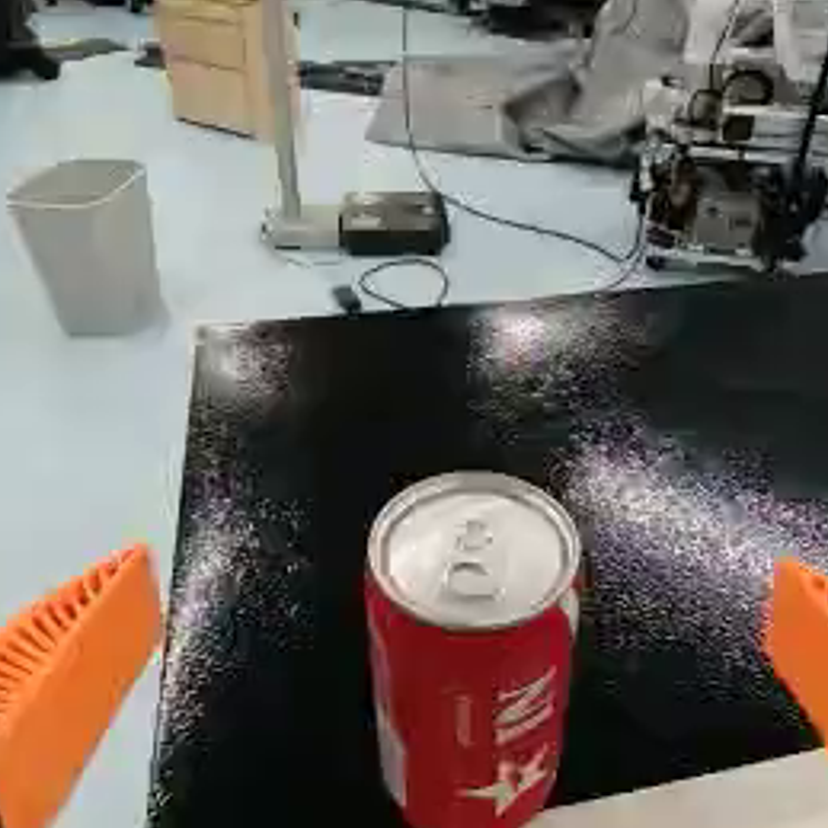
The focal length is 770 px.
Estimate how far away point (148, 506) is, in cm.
148.7
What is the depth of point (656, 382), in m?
0.45
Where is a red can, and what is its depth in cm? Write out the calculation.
Location: (474, 580)
Opposite edges: (372, 658), (570, 658)
Size in pixels = 570 - 372 = 198 px
Physical size ≈ 5.1 cm
Distance = focal length · physical size / size in pixels = 770 · 5.1 / 198 = 19.8 cm
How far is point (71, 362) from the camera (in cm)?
190.1
